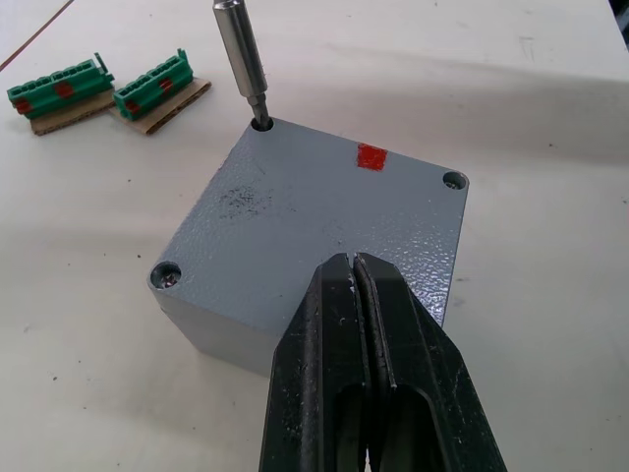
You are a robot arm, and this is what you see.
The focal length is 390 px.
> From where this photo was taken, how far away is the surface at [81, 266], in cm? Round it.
The camera is 17 cm from the surface at [81, 266].
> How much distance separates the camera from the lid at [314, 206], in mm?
It's 117 mm away.
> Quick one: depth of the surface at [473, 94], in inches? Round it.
The camera is 10 in from the surface at [473, 94].
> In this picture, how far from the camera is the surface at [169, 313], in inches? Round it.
Depth: 4 in.
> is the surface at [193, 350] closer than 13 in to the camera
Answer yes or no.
yes
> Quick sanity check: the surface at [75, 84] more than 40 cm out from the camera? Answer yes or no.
no
